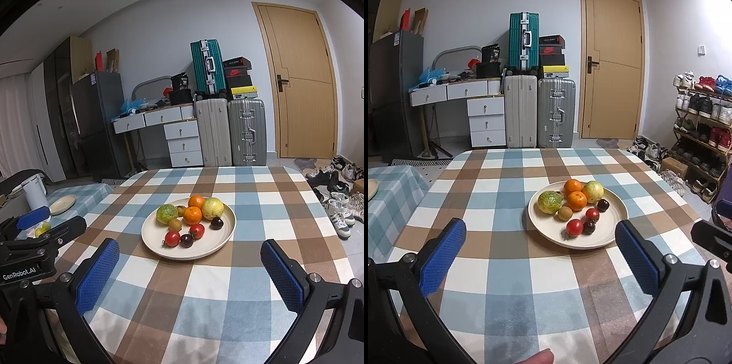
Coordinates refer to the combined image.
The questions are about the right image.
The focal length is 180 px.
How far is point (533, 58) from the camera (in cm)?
187.0
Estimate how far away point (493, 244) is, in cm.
31.9
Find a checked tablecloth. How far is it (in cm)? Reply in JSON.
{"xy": [515, 276], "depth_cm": 25.4}
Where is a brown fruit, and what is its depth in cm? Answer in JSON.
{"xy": [564, 213], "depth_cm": 37.3}
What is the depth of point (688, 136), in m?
1.319
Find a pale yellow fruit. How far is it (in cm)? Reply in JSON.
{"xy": [593, 191], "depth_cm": 41.1}
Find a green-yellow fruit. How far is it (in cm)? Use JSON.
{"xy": [549, 201], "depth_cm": 37.5}
